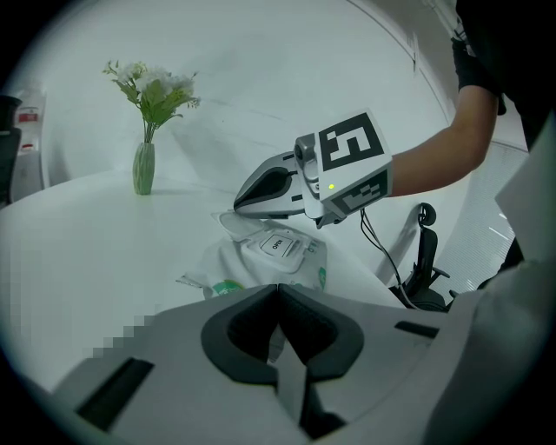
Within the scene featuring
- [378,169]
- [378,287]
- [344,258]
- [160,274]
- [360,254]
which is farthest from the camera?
[360,254]

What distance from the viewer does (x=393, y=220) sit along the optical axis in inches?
32.17

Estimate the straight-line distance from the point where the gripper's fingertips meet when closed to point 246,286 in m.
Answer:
0.041

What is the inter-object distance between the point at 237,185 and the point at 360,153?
474 mm

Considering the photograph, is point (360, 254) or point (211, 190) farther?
point (360, 254)

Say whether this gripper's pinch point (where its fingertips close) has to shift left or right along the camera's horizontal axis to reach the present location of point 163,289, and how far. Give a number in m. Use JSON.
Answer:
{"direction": "left", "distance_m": 0.124}

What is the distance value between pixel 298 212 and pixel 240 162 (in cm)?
41.1

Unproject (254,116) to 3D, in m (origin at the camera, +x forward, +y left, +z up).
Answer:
(0.404, 0.088, 0.387)

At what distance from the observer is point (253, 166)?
0.479 meters

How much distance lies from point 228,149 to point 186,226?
0.353m

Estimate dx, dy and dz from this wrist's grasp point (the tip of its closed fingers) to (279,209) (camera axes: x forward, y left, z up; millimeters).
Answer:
(51, 8, 68)

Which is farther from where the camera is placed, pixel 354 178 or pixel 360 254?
pixel 360 254

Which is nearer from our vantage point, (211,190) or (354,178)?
(354,178)

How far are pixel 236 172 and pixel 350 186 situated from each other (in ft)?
1.535

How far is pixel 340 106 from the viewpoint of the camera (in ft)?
1.444

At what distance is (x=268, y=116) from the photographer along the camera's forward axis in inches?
16.31

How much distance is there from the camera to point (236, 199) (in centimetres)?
19.1

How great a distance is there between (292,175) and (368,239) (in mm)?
936

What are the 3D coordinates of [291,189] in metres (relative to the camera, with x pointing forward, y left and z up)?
(0.159, -0.015, 0.040)

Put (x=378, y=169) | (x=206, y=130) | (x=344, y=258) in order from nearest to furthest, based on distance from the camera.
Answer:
(x=378, y=169) < (x=344, y=258) < (x=206, y=130)

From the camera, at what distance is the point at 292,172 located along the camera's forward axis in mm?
166

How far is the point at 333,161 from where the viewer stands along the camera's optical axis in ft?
0.328

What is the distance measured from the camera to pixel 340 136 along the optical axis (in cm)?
9.7

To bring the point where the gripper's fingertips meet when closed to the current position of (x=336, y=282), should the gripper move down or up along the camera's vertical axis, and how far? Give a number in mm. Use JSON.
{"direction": "down", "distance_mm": 53}

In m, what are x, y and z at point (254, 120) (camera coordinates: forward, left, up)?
(0.409, 0.091, 0.374)

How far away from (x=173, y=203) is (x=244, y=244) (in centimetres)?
25.0

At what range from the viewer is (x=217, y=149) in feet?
1.382
